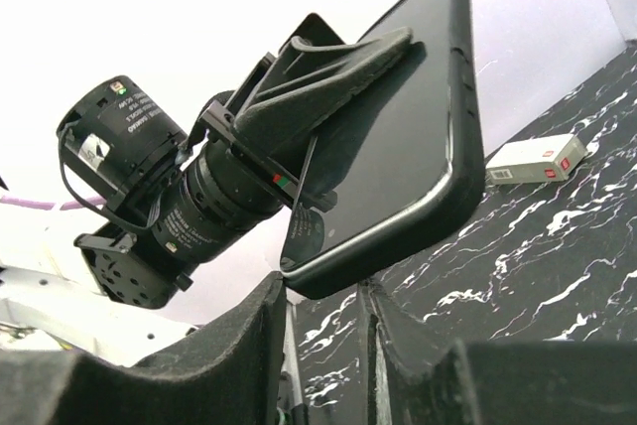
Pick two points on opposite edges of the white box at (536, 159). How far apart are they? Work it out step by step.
True size ≈ 5.9 cm
Edge pixels: (534, 139), (539, 182)
Apparent size = √((539 − 534)² + (182 − 139)²) = 43 px
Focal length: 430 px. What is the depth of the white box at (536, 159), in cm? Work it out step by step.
Distance from the camera = focal length × true size / apparent size = 430 × 5.9 / 43 = 59.0 cm
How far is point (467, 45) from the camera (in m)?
0.142
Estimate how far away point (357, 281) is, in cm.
12.6
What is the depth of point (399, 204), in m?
0.111
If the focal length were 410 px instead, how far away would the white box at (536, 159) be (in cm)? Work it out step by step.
Distance from the camera = focal length × true size / apparent size = 410 × 5.9 / 43 = 56.3 cm
